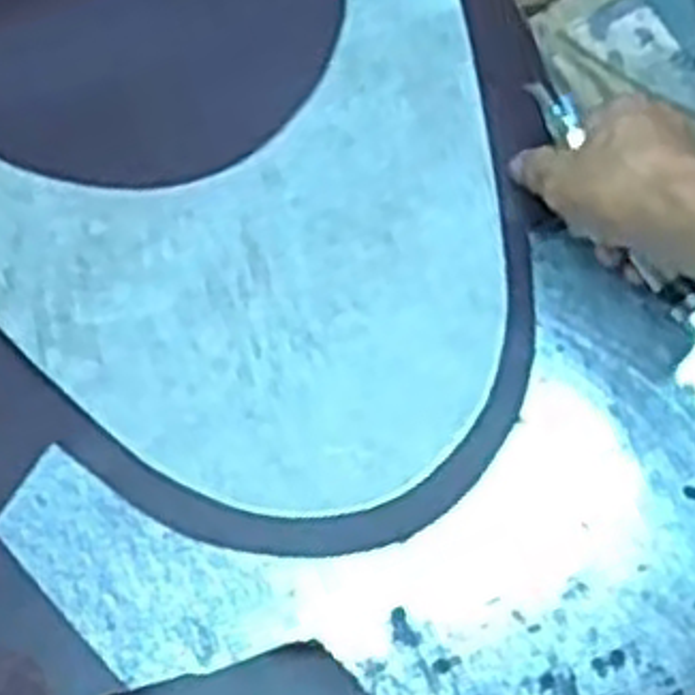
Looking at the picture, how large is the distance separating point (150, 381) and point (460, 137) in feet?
0.677

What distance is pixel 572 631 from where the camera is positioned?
60.1 cm

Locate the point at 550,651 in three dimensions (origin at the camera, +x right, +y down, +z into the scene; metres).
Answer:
(0.092, 0.137, 0.597)

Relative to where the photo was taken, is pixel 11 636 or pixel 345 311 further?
pixel 345 311

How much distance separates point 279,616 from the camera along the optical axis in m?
0.609

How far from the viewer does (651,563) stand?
0.615 meters

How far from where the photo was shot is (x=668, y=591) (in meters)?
0.609

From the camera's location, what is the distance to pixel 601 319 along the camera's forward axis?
674mm

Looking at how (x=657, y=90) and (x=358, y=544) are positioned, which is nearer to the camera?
(x=358, y=544)

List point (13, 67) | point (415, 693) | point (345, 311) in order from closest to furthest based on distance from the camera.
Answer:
1. point (415, 693)
2. point (345, 311)
3. point (13, 67)

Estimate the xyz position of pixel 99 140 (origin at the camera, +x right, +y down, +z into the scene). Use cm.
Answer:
(-13.4, -11.2, 72.8)

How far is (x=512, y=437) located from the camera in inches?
25.61

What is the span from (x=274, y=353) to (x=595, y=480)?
16.8 centimetres

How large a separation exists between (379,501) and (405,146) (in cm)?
19.5

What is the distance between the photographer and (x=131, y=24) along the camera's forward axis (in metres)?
0.760

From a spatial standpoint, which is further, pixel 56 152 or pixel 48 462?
pixel 56 152

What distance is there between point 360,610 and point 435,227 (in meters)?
0.201

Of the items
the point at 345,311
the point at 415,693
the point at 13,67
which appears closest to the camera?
the point at 415,693

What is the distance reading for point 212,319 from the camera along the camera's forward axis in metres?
0.678

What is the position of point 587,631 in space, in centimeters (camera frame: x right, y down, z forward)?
(10.9, 12.9, 60.0)

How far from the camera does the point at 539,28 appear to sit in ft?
2.604

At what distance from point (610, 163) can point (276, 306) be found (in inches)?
7.19

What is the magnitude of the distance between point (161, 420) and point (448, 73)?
0.244 meters
